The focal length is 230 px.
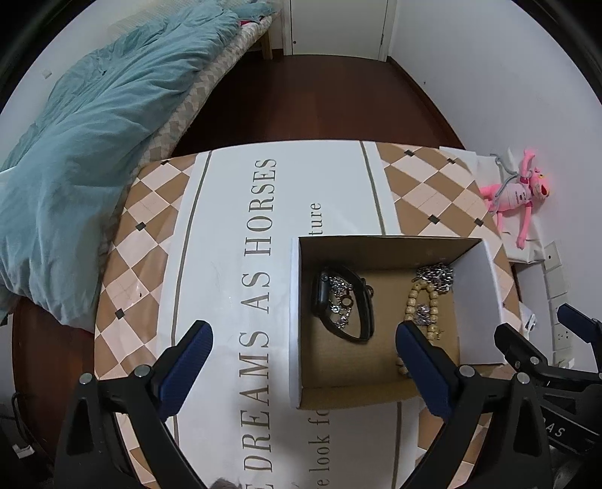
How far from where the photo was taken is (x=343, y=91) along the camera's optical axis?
1134 mm

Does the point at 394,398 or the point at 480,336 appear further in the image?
the point at 480,336

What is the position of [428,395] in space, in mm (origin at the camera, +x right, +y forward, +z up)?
(50, 70, -56)

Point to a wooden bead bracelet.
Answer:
(412, 301)

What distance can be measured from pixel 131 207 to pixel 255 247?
21.0cm

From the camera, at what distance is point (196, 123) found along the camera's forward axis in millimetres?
1008

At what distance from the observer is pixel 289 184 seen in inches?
10.68

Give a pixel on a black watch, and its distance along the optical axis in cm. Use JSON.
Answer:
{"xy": [344, 305], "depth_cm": 20.9}

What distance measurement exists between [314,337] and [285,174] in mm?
195

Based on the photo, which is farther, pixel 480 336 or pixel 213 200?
pixel 213 200

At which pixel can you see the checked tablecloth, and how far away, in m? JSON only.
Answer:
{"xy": [150, 225], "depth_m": 0.252}

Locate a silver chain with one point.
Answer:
[436,276]

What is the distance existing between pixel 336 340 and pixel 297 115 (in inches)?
44.49

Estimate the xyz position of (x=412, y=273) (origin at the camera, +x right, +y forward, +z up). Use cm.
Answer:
(11.5, 22.3, -1.8)

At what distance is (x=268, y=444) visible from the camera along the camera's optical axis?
0.16 metres

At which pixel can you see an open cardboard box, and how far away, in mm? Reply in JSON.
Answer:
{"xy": [295, 320], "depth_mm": 141}

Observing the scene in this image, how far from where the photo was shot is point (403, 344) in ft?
0.33

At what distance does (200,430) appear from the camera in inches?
6.34

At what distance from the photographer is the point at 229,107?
41.69 inches

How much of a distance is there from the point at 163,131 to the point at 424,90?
1538 mm

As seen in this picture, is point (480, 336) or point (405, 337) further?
point (480, 336)

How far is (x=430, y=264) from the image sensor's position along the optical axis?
214 millimetres

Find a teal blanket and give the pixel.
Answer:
(82, 150)
